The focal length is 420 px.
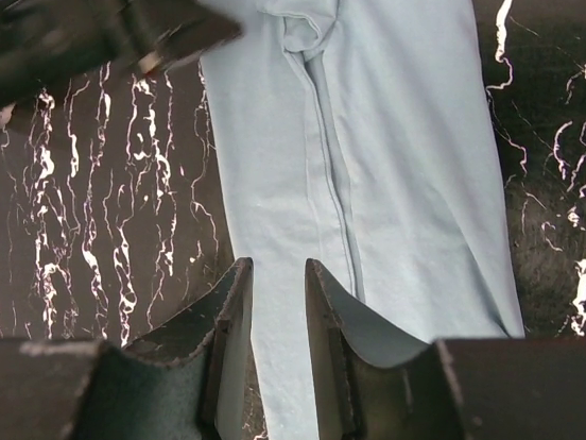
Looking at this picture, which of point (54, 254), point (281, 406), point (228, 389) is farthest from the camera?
point (54, 254)

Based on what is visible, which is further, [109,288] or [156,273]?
[109,288]

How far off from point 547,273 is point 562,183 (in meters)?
0.067

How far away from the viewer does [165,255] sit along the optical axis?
0.459 metres

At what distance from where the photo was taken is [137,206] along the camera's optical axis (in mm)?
469

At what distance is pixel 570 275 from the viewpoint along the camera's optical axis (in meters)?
0.306

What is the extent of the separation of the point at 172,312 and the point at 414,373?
1.489 feet

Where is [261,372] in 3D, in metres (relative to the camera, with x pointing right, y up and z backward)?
(-0.032, -0.153, -0.419)

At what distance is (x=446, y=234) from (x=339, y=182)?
97 millimetres

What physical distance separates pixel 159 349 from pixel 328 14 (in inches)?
13.56

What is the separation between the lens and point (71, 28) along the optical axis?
0.909 ft

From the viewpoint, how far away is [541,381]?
33 mm

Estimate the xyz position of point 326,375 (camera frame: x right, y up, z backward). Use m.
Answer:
(0.007, -0.033, -0.089)

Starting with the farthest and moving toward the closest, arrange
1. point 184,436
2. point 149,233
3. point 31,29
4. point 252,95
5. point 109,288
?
point 109,288
point 149,233
point 252,95
point 31,29
point 184,436

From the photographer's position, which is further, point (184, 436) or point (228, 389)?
point (228, 389)

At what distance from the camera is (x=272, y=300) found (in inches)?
15.99

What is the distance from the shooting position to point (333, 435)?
0.079 meters

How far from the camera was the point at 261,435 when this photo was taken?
1.405ft

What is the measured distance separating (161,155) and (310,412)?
1.001 feet

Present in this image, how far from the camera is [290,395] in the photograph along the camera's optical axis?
408 mm

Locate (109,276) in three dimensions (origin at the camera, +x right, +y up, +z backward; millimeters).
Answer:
(-222, -69, -497)

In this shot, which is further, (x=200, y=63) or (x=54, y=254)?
(x=54, y=254)

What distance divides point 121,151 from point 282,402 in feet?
1.068
